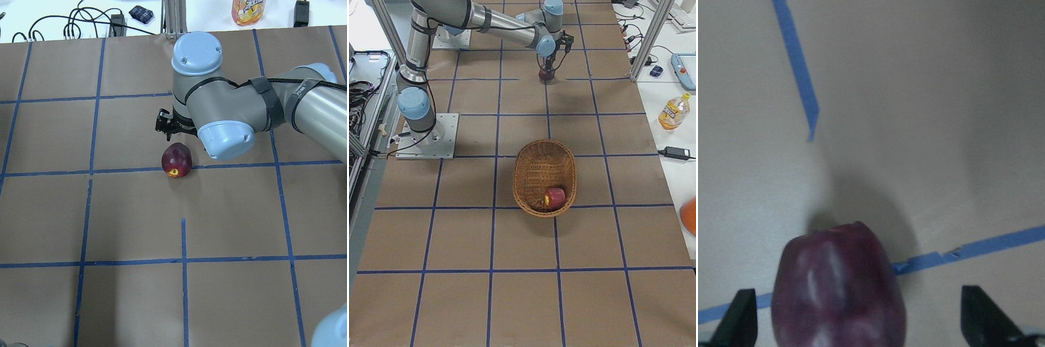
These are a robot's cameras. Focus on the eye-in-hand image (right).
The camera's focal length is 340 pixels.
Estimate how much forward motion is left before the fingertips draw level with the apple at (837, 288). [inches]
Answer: 0.4 in
